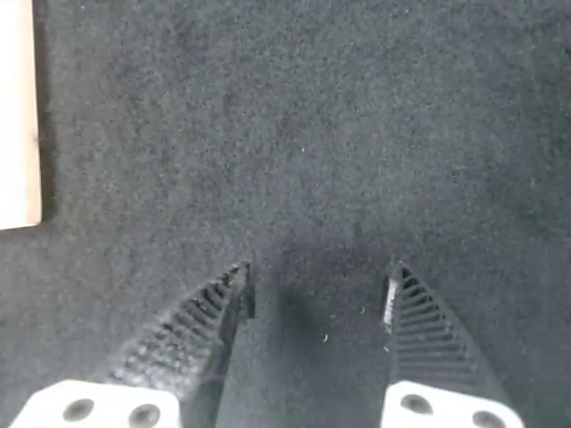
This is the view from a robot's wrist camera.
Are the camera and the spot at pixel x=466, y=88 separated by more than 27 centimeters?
no

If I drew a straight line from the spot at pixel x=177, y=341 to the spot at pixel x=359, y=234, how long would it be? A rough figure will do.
7 centimeters

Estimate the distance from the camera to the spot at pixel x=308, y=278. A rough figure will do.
14 centimeters

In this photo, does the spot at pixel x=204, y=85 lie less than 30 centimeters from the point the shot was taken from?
yes

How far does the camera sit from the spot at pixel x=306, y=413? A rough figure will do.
14 centimeters

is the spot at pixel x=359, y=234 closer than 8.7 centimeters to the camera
no

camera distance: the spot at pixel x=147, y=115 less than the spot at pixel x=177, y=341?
no

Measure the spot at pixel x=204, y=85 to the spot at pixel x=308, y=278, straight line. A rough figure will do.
8 centimeters

